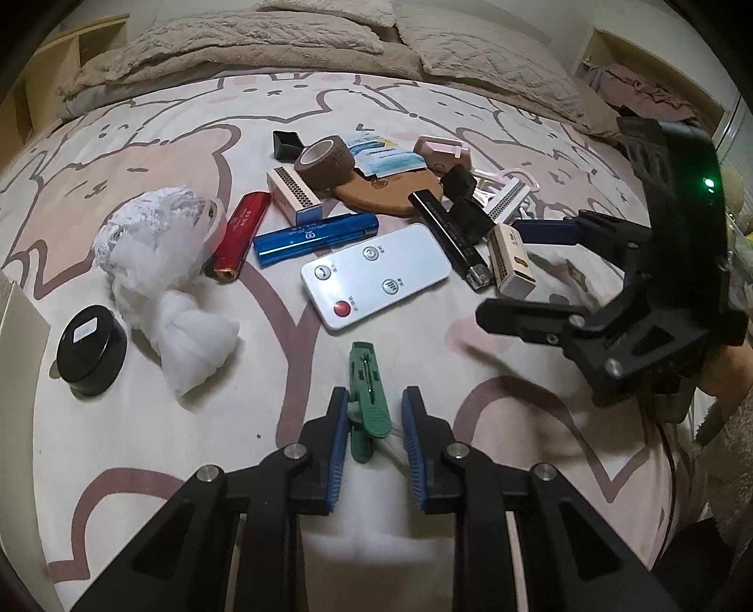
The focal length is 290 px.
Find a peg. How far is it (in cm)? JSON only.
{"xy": [368, 400], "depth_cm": 10.5}
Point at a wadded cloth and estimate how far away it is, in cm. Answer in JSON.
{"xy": [160, 264], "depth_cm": 10.2}
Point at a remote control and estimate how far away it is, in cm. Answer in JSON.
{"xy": [375, 276], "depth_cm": 15.5}
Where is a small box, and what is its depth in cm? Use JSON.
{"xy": [511, 259], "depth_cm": 16.3}
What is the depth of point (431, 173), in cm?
23.2
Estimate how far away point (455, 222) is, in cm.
18.2
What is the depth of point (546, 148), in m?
0.42
